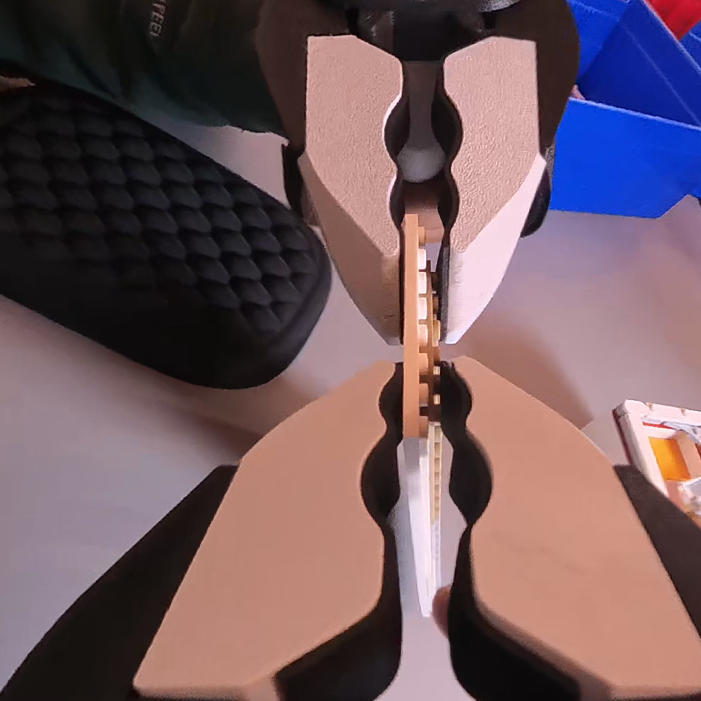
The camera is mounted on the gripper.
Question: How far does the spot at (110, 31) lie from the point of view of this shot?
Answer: 32 centimeters

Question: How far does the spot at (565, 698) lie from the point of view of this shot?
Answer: 6 centimeters

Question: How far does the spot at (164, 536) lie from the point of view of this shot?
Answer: 8 centimeters

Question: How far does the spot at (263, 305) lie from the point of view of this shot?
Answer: 29 centimeters

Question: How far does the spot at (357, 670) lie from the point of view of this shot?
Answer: 7 centimeters

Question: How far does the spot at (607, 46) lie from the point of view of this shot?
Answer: 60 centimeters

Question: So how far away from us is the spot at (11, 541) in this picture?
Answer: 22 centimeters

